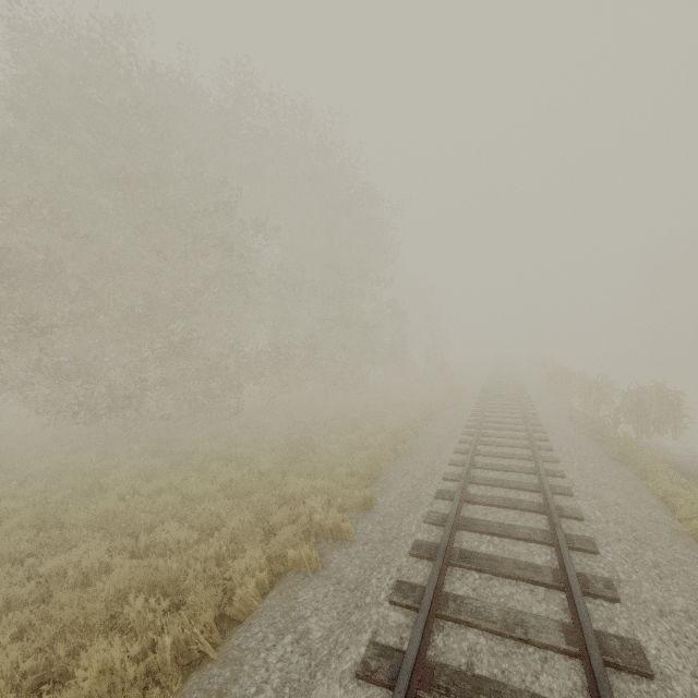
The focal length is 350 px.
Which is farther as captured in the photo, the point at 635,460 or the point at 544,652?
the point at 635,460

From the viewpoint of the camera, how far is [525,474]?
794cm

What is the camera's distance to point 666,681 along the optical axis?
3133 mm

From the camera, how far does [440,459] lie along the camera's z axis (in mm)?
9203

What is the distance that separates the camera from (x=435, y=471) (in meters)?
8.35

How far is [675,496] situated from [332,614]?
800 centimetres

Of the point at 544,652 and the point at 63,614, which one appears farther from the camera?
the point at 63,614

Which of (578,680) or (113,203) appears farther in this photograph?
(113,203)

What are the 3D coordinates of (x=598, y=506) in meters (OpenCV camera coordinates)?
(4.63, 2.93, 6.49)

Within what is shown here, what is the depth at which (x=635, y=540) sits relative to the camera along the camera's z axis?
218 inches

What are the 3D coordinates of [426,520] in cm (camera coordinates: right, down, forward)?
(133, 292, 594)

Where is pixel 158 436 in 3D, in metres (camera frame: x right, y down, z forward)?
(-7.18, 3.31, 13.16)

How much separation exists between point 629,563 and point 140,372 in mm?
16625

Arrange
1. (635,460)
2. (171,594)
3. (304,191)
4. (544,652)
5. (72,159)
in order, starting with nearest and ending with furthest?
(544,652) → (171,594) → (635,460) → (72,159) → (304,191)

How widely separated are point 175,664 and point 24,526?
511 cm

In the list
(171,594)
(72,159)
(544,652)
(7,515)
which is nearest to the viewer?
(544,652)

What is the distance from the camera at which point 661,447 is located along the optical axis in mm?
11922

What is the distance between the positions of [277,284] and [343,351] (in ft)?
18.7

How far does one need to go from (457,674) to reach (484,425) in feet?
32.3

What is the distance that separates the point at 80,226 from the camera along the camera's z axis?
39.7 feet
